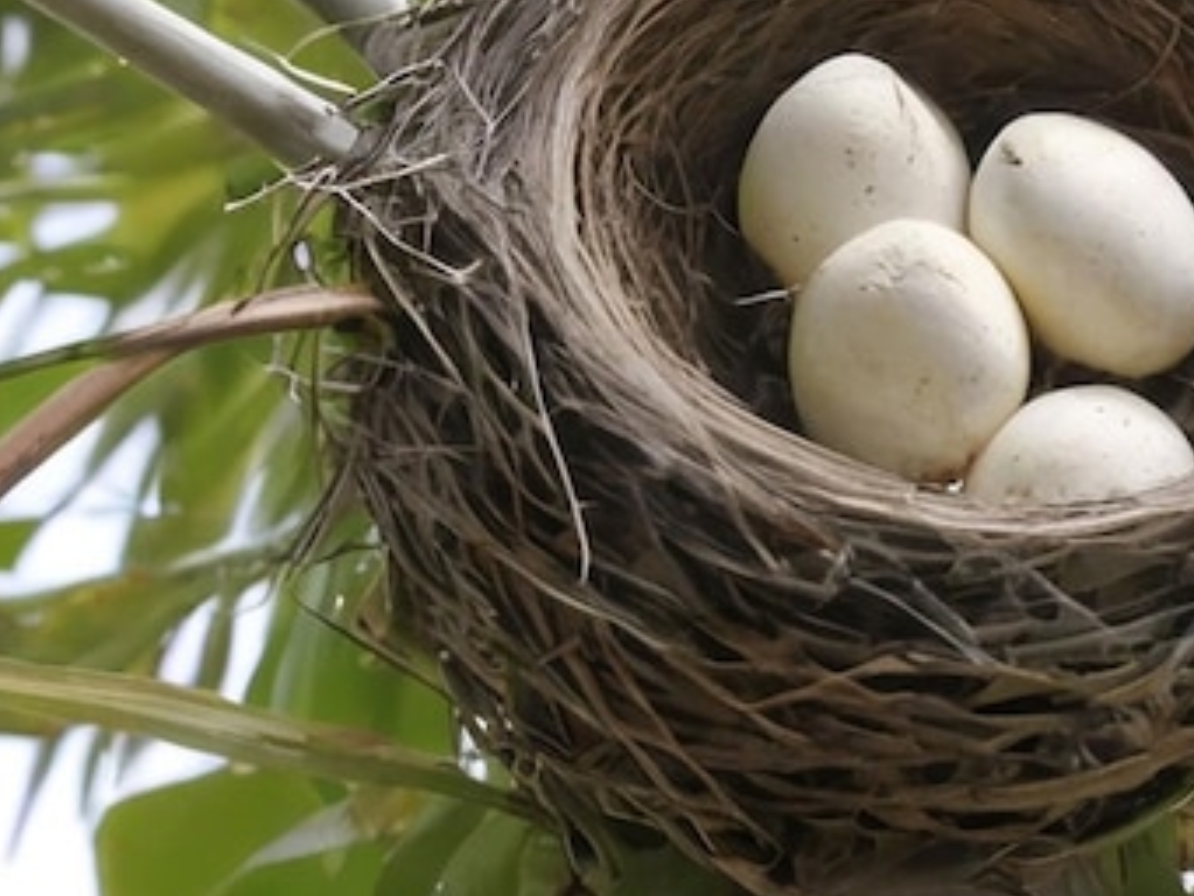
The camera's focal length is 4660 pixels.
- In the real world, how long is the white egg located at column 1094, row 243 in centimeters?
- ~3cm
- Give your best guess for how wide the white egg located at column 1094, row 243 is. In centimeters, please.
- ~2cm
